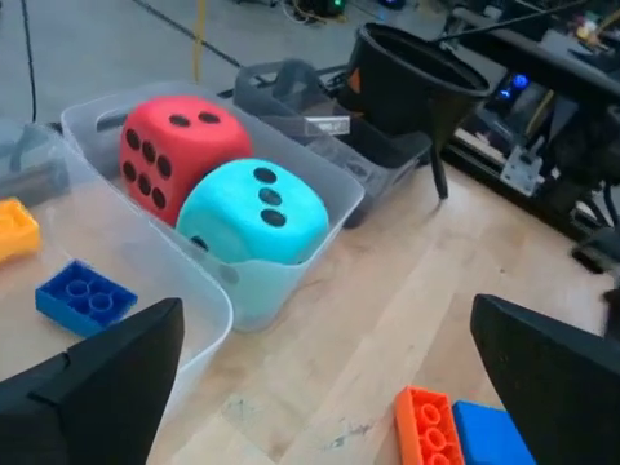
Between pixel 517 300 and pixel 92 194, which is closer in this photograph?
pixel 92 194

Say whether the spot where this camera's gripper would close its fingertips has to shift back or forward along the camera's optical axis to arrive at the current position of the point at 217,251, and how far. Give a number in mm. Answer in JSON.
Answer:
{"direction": "forward", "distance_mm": 154}

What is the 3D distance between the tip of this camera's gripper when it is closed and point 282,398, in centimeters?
18.2

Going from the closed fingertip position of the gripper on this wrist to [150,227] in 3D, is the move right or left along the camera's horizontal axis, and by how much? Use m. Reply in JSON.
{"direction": "left", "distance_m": 0.092}

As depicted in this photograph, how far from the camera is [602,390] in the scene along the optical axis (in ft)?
0.231

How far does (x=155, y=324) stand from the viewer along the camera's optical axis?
3.41 inches

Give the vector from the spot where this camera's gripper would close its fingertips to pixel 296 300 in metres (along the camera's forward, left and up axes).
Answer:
(0.224, 0.015, -0.034)

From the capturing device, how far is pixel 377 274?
39.4 cm

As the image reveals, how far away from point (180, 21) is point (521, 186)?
303.0 cm

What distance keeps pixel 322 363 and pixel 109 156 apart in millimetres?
231

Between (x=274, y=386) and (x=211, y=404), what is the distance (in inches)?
1.73

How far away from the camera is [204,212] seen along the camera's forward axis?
10.33 inches

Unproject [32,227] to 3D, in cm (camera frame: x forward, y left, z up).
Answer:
(25.8, 17.9, 0.3)

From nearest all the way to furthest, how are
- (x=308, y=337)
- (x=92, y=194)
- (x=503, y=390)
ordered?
(x=503, y=390) < (x=92, y=194) < (x=308, y=337)

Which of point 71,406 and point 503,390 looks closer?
point 71,406

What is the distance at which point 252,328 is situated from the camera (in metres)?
0.296

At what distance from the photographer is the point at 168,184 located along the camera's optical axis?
297 millimetres

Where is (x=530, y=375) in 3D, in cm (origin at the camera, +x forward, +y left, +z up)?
(8.7, -4.5, -2.9)

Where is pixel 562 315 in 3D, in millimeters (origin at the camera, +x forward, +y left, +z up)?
(454, -266, -88)

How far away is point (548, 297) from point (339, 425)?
0.321 meters

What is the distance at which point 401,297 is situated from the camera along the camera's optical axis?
15.06 inches

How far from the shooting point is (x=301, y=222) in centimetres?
27.1

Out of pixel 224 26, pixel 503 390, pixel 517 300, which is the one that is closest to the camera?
pixel 503 390

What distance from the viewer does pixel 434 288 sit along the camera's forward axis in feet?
1.344

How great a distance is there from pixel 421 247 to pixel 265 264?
0.837 feet

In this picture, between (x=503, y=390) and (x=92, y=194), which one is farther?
(x=92, y=194)

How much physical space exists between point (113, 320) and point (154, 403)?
0.173 m
